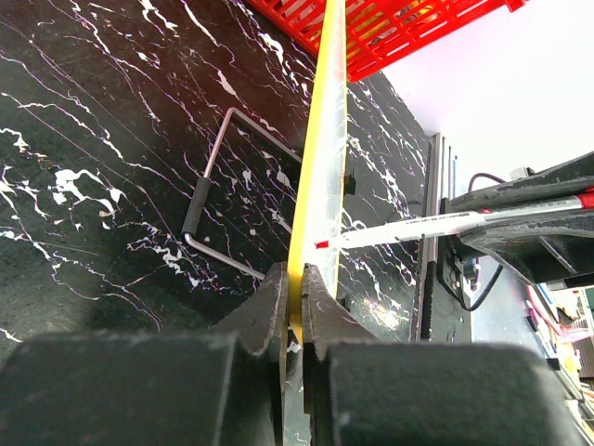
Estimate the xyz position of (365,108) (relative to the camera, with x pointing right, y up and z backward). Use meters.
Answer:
(0.107, 0.188, -0.576)

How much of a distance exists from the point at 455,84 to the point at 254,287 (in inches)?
29.49

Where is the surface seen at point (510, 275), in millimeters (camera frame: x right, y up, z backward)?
(500, -116, -848)

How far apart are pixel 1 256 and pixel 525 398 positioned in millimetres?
238

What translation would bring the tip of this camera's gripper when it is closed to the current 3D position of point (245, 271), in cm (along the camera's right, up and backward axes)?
(-4.2, -1.8, -15.2)

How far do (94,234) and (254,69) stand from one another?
0.264 m

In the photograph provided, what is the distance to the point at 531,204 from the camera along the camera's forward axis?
173mm

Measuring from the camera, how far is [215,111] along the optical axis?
1.108 ft

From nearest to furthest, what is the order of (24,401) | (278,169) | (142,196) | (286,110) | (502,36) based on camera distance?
(24,401), (142,196), (278,169), (286,110), (502,36)

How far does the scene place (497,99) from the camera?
73.7cm

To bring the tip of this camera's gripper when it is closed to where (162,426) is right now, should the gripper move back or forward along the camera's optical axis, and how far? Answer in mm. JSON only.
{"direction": "back", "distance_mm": 114}

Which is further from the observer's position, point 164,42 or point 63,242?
point 164,42

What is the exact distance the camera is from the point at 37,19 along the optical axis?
0.805ft

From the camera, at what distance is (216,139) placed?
326mm

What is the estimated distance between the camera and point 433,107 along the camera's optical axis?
0.769 metres

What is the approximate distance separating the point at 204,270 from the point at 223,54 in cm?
23.2

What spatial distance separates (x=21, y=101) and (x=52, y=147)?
32 millimetres

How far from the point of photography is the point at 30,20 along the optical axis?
0.241m

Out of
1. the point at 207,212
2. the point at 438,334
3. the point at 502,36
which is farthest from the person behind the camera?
the point at 502,36

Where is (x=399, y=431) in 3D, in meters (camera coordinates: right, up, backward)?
(0.009, -0.018, -0.032)

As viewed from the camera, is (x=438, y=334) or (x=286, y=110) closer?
(x=286, y=110)

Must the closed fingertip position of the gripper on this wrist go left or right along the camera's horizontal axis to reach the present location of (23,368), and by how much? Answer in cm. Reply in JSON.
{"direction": "left", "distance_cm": 2.3}

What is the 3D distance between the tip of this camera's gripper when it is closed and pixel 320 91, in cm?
8.9

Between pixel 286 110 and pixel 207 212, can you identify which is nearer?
pixel 207 212

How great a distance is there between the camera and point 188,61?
333 mm

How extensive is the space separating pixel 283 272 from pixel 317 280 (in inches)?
0.50

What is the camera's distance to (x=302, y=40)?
18.95 inches
